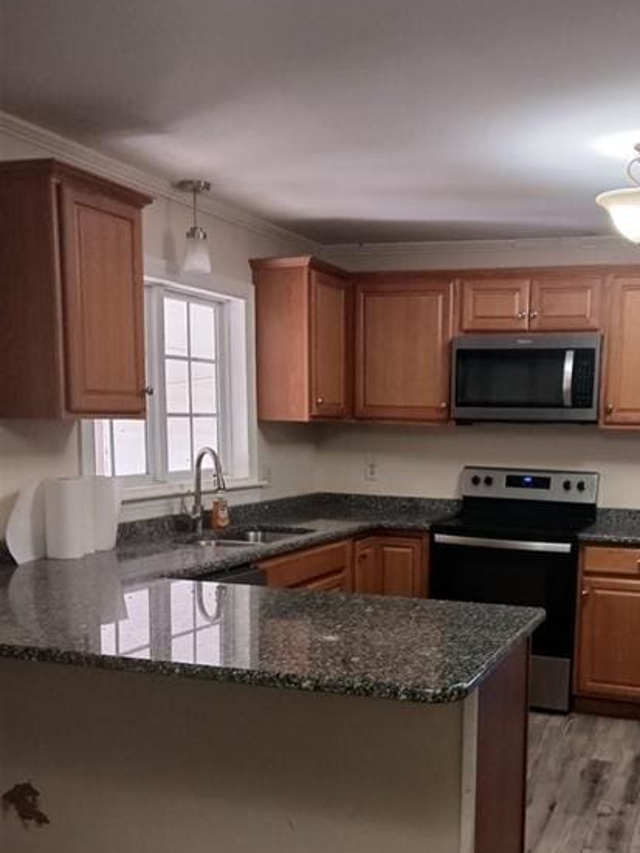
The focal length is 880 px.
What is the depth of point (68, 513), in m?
3.002
